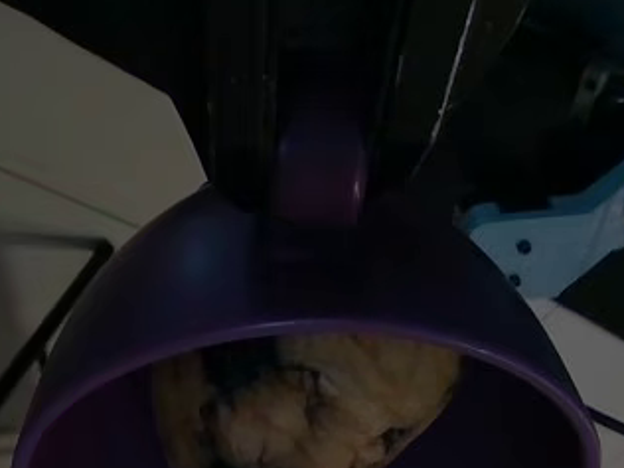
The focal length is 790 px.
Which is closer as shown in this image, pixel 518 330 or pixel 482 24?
pixel 482 24

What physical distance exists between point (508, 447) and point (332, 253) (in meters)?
0.068

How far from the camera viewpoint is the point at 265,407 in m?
0.124

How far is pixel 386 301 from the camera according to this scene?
87mm

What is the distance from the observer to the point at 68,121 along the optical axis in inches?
32.94

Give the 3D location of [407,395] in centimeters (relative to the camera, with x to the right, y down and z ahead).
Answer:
(1.5, 2.6, 12.4)

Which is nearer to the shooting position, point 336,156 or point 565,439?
point 336,156

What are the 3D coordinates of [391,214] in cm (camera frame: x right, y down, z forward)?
(1.1, -0.3, 10.9)

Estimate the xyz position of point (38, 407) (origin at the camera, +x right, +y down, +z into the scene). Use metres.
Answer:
(-0.037, 0.023, 0.101)

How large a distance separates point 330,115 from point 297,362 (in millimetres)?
48

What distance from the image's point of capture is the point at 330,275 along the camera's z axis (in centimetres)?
8.8

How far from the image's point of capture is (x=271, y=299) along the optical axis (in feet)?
0.277

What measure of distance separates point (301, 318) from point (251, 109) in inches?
0.87

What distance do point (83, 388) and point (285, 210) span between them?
33 millimetres

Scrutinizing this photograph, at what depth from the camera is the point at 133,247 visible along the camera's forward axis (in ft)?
0.393

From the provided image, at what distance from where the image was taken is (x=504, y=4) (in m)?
0.072

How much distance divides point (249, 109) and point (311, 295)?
0.069ft

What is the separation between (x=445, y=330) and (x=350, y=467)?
0.051 meters

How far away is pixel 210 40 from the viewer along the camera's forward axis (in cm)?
7.1

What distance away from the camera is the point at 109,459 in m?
0.146

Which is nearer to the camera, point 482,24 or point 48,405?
point 482,24
